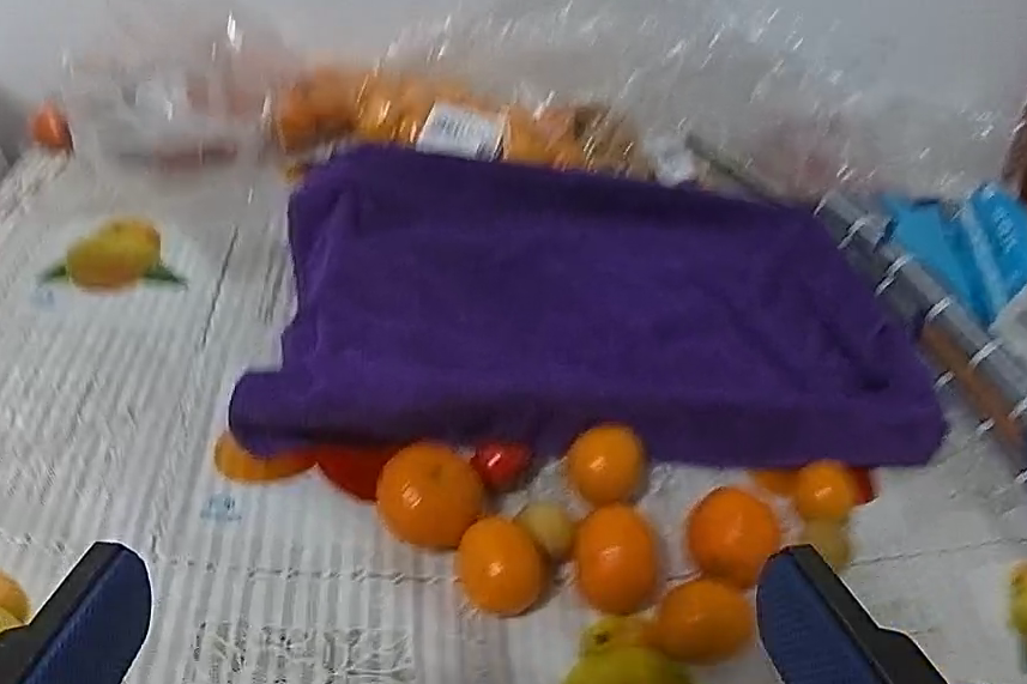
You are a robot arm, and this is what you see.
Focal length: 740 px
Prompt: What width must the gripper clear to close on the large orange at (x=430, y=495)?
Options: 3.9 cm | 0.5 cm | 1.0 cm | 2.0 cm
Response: 3.9 cm

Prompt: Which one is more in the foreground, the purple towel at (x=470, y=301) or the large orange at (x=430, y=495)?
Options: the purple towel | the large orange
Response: the large orange

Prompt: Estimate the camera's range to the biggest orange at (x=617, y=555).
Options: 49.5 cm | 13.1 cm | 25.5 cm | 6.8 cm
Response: 25.5 cm

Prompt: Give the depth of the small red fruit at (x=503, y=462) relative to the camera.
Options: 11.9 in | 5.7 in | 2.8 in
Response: 11.9 in

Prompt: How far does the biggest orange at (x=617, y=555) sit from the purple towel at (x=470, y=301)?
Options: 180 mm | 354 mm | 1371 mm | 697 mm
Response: 180 mm

